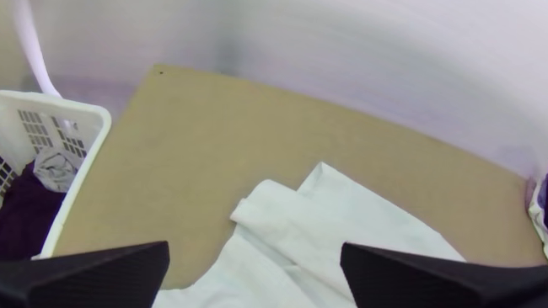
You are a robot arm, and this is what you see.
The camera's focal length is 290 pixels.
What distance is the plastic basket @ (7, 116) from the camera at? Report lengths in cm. 46.6
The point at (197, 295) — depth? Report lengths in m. 0.292
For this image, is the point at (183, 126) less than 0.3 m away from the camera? No
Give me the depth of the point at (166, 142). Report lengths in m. 0.430
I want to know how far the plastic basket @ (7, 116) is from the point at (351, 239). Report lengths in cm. 77.1
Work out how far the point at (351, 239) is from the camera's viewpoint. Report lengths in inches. 15.2
